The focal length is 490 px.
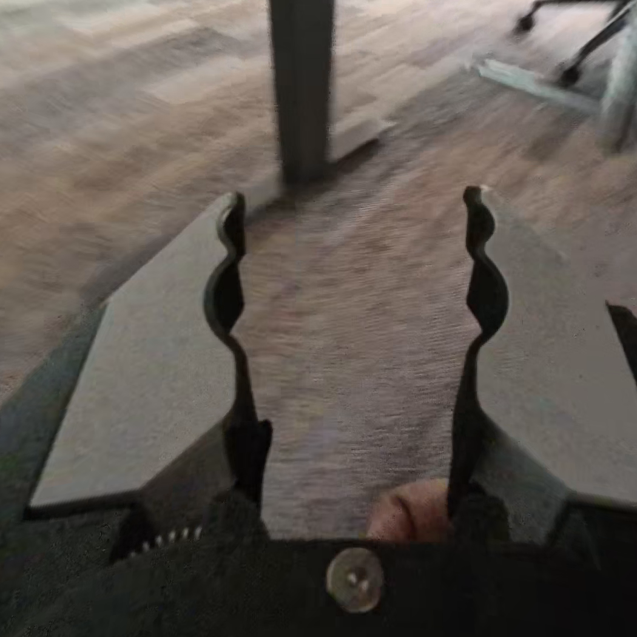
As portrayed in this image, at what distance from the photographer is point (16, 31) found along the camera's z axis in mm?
1370

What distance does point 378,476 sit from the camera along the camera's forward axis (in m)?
0.602

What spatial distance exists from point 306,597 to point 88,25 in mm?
1774

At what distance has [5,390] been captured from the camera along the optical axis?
686 mm

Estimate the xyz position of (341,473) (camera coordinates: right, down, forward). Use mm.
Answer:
(32, 174, 607)

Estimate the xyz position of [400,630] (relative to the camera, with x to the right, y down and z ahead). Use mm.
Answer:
(8, 29, 52)

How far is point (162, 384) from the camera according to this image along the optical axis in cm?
8.1

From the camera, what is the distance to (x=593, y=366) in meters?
0.080

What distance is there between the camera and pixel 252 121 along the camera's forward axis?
3.571 ft

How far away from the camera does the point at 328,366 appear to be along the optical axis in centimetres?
69.3

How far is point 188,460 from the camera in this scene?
7.1cm

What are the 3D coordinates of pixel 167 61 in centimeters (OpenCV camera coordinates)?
(-40.4, -70.6, 127.4)

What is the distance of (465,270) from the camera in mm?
797
